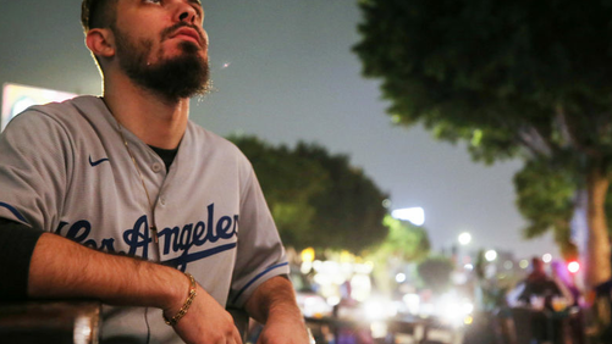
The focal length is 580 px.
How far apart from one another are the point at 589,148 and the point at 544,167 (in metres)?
1.22

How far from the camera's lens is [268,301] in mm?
1409

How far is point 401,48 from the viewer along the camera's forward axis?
12793 millimetres

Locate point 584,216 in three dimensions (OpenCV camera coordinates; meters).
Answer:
(6.87, 1.10, 14.28)

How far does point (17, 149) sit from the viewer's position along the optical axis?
111cm

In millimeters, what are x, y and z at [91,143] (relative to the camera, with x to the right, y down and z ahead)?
(-473, -63, 1284)

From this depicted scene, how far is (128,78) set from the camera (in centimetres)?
143

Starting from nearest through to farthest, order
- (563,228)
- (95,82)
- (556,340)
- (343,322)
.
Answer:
1. (95,82)
2. (343,322)
3. (556,340)
4. (563,228)

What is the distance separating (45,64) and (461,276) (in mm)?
38189

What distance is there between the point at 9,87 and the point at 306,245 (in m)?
33.9

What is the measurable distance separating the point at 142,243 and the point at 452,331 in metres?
8.64

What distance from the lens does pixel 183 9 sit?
1.46m

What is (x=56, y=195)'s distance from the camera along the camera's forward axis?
3.85ft

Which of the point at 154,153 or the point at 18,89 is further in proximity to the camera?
the point at 18,89

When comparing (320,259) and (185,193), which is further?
(320,259)

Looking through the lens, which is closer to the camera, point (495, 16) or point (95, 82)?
point (95, 82)

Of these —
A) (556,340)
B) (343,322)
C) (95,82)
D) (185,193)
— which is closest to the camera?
(185,193)

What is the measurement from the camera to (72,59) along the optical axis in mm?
2038

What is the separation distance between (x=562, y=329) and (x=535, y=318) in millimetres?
1053

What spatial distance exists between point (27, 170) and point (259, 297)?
63 centimetres

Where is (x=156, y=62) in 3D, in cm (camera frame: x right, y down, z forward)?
(-36, -26, 142)

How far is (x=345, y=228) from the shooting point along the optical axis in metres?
38.7

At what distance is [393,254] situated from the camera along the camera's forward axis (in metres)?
56.5
